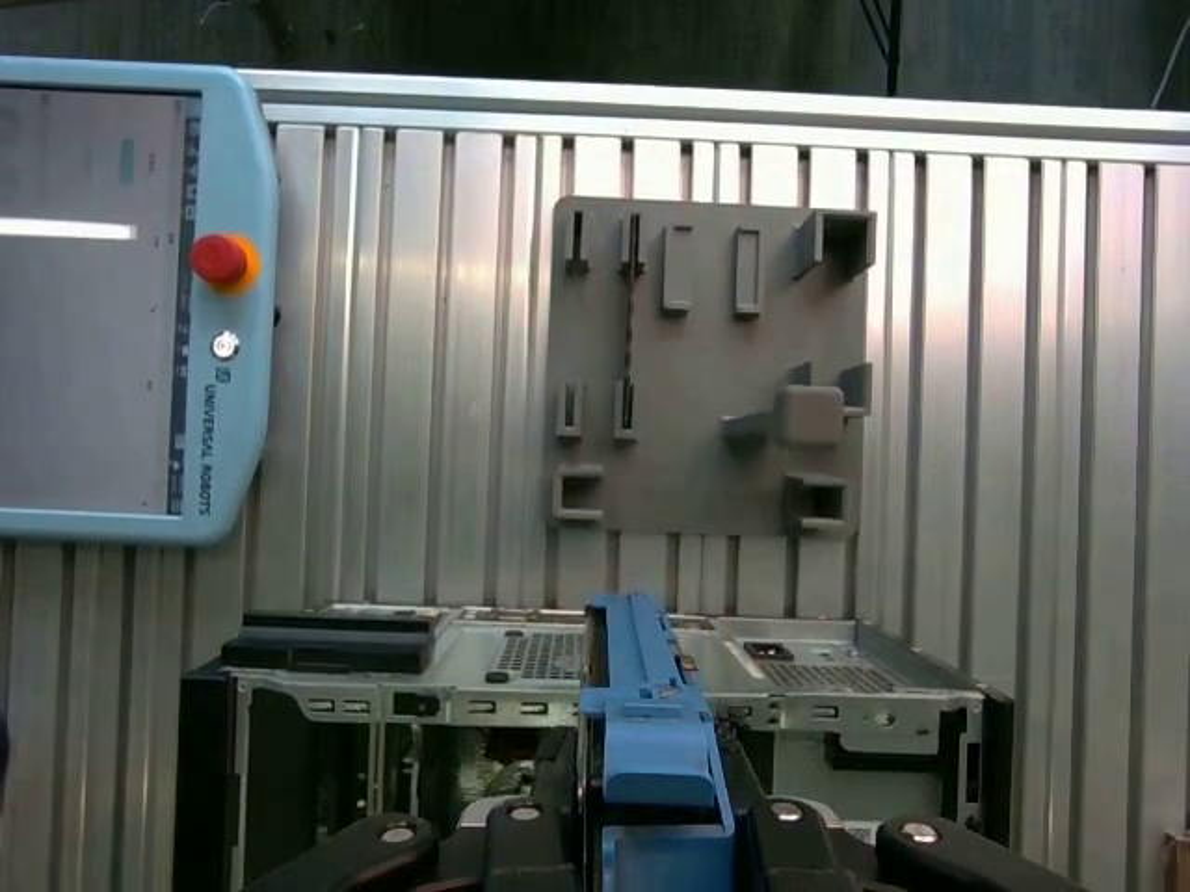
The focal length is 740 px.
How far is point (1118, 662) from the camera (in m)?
0.49
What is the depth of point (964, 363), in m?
0.49
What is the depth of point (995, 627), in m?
0.49
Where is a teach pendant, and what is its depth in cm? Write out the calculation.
Location: (112, 298)
Edges: (139, 64), (139, 541)
Size in pixels = 541 - 64 = 477 px
Physical size ≈ 29.0 cm
Depth = focal length × physical size / size in pixels = 740 × 29.0 / 477 = 45.0 cm
